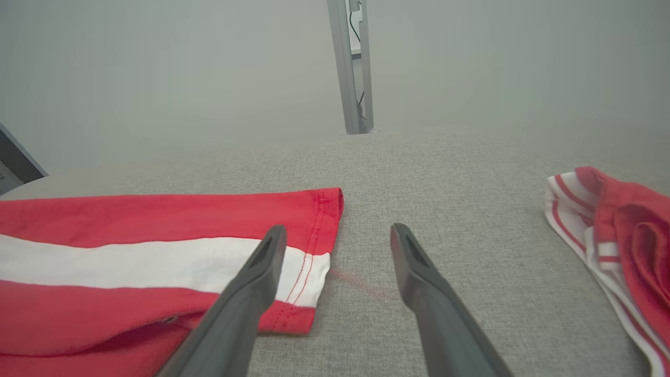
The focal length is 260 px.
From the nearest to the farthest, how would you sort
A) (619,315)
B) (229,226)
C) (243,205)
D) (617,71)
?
(619,315)
(229,226)
(243,205)
(617,71)

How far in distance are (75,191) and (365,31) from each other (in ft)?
1.851

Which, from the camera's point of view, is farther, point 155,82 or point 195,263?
point 155,82

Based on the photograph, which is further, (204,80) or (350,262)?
(204,80)

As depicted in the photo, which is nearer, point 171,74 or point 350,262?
point 350,262

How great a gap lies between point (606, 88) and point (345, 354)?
2.602 feet

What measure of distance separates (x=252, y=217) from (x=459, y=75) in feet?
1.883

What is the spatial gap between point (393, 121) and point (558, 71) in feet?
1.165

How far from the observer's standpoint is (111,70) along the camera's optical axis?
1.940ft

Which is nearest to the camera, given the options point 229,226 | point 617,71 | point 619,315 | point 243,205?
point 619,315

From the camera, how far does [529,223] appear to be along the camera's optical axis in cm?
17.6

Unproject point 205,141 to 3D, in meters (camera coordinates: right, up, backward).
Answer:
(-0.345, 0.183, -0.695)

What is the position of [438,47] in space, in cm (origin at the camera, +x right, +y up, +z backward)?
(21.6, 33.2, -52.6)

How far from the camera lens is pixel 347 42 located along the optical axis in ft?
1.757

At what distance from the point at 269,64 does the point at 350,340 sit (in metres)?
0.600

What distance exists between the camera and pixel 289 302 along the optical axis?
0.449 ft

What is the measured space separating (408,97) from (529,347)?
1.907 ft

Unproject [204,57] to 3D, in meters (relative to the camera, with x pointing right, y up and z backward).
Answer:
(-0.286, 0.335, -0.565)

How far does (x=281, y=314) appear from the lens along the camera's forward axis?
13.3 centimetres

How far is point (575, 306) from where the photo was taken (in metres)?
0.130

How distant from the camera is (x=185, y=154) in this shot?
38.9cm

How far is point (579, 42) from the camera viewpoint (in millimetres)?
488

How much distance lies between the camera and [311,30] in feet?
1.713
